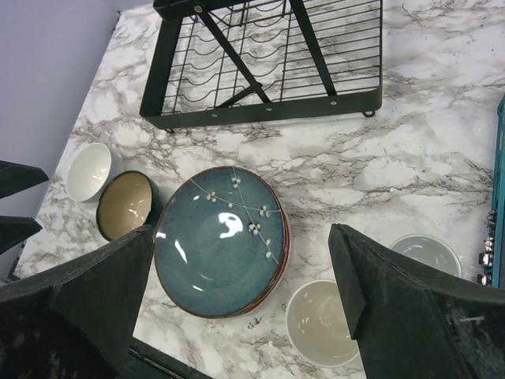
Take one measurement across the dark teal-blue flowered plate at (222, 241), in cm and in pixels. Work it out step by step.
Actual size ≈ 21.1 cm
Opposite edges: (219, 167), (224, 318)
Size in pixels = sqrt((224 - 219)^2 + (318 - 167)^2) = 151 px
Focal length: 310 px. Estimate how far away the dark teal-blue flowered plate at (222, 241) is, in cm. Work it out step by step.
Distance from the camera = focal length * actual size / size in pixels = 310 * 21.1 / 151 = 43.3 cm
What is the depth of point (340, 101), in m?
0.420
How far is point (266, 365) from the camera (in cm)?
41.0
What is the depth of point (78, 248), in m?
0.621
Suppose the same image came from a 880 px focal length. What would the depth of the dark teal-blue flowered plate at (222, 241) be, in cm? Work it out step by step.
Distance from the camera = focal length * actual size / size in pixels = 880 * 21.1 / 151 = 123.0 cm
